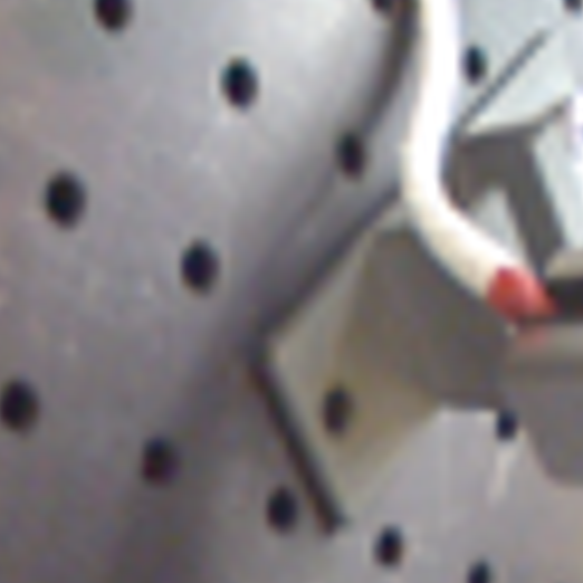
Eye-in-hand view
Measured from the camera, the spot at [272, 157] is 17.0 centimetres away.
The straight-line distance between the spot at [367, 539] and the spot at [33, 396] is 6.6 centimetres.
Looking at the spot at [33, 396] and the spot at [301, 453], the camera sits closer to the spot at [33, 396].
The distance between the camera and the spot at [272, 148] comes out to 17.0 centimetres.
